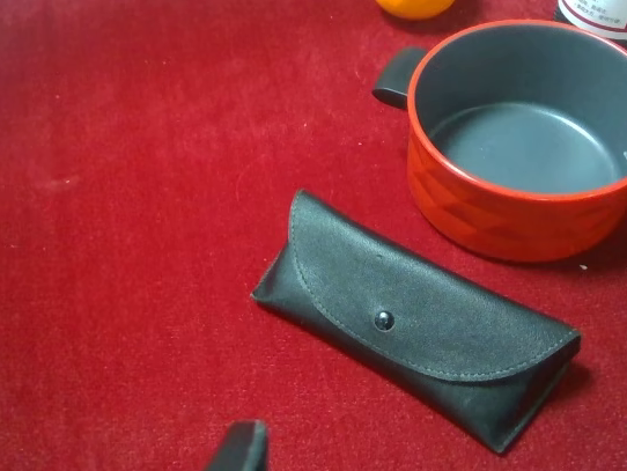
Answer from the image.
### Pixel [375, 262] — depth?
38.1 cm

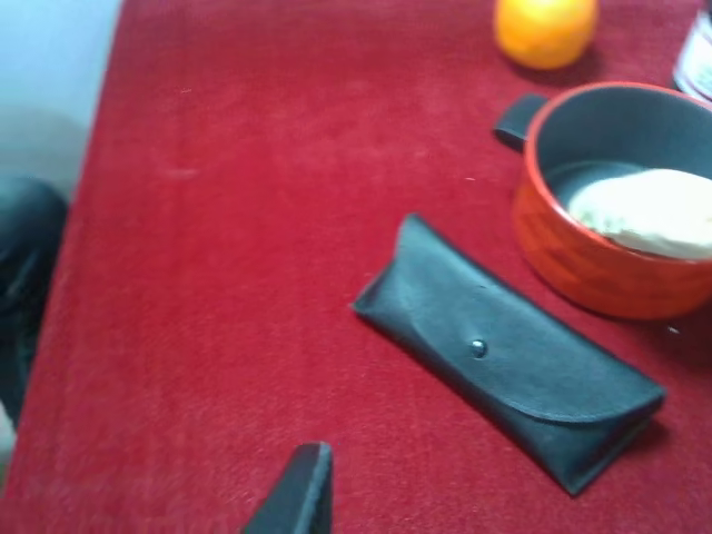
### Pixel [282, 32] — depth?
58.2 cm

